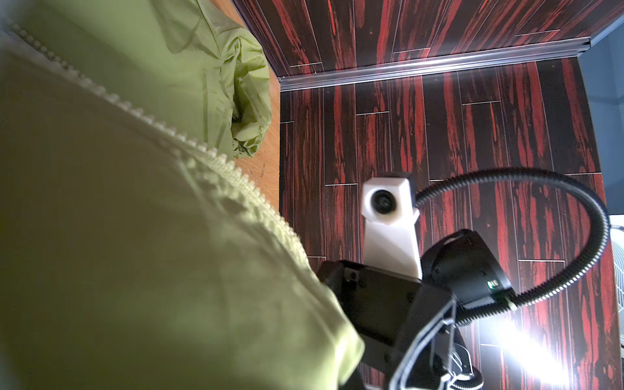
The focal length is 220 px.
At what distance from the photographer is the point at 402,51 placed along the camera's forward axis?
0.672m

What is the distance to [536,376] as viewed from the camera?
23.97 inches

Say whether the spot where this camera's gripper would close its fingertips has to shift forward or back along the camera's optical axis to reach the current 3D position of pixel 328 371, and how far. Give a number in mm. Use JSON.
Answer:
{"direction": "back", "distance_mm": 30}

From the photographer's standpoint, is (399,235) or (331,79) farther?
(331,79)

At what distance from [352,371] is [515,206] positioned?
0.807 meters

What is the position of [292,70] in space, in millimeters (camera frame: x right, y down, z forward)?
(-100, -415, 751)

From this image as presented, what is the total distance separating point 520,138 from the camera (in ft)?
2.165

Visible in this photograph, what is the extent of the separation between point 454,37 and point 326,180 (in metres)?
0.532

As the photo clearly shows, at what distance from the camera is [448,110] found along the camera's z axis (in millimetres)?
706

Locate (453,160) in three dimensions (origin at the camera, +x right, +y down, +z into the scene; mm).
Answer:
(410, -114, 686)

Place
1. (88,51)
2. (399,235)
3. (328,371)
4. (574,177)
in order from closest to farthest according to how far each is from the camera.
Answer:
(328,371)
(399,235)
(88,51)
(574,177)

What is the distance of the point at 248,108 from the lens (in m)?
0.426

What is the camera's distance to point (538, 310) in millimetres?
616

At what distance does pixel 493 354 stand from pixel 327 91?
92.3 centimetres

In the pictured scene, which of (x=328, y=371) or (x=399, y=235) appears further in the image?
(x=399, y=235)

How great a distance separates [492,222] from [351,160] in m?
0.456

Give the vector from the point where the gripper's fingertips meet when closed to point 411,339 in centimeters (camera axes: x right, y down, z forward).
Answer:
(4.8, 1.9, 2.4)

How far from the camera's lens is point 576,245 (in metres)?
0.610

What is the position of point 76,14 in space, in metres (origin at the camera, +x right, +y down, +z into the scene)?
(-0.221, -0.155, 0.197)

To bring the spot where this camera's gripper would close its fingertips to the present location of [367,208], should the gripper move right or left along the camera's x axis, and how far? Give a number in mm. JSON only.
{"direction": "right", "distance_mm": 37}

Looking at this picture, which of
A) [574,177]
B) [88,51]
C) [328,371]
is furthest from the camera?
[574,177]

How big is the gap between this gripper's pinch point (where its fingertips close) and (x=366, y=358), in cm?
10.6

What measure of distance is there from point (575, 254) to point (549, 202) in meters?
0.146

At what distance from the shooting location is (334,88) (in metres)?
0.781

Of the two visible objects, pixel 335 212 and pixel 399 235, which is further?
pixel 335 212

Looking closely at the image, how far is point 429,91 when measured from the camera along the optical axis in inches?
28.46

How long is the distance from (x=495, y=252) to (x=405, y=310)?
66.0 centimetres
